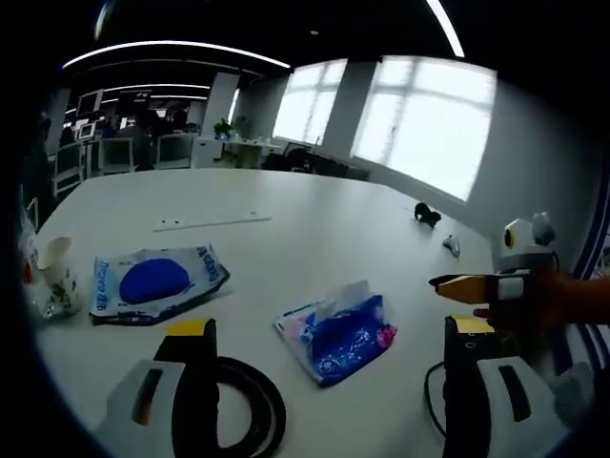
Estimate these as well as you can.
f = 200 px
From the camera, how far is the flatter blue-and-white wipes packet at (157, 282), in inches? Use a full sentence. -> The distance between the lens and the flatter blue-and-white wipes packet at (157, 282) is 7.6 inches.
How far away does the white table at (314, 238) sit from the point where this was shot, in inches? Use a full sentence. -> The white table at (314, 238) has a depth from the camera of 18.4 inches.
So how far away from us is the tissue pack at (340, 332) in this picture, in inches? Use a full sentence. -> Looking through the camera, the tissue pack at (340, 332) is about 8.5 inches away.
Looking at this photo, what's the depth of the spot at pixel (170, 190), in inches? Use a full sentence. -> The camera sees the spot at pixel (170, 190) at a depth of 19.1 inches.
